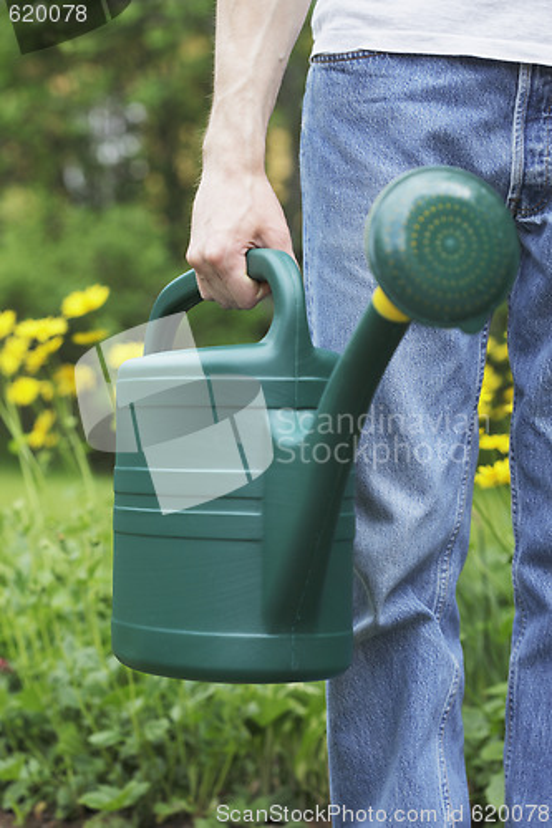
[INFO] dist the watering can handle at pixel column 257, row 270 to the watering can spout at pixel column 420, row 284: 0.8 feet
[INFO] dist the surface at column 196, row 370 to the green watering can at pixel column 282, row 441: 0.3 feet
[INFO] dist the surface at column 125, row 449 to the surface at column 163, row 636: 0.5 feet
